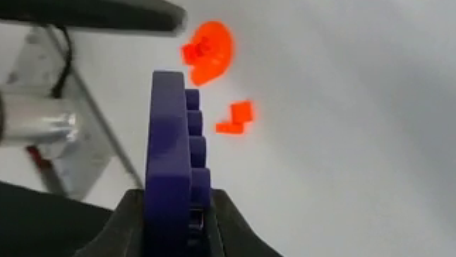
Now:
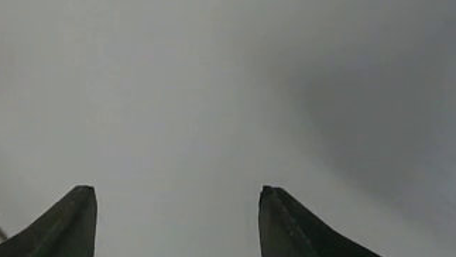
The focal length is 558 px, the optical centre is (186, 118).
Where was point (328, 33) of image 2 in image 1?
out of view
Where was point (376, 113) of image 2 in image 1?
out of view
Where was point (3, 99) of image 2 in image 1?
[271, 166]
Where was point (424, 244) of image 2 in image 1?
out of view
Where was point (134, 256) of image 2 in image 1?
out of view
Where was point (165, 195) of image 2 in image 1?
out of view
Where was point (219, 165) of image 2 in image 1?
out of view
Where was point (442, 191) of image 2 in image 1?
out of view
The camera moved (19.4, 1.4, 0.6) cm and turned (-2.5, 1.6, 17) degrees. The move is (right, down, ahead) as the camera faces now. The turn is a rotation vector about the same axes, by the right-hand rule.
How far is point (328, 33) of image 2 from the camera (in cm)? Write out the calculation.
Match in image 1: out of view, so can't triangulate
Depth by eye ≈ 23.0 cm
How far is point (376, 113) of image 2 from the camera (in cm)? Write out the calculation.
Match in image 1: out of view, so can't triangulate
Depth by eye ≈ 22.7 cm
